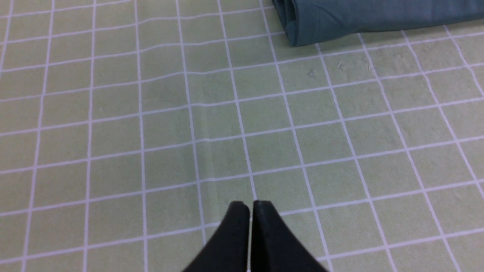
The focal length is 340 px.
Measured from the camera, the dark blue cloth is 34 centimetres away.
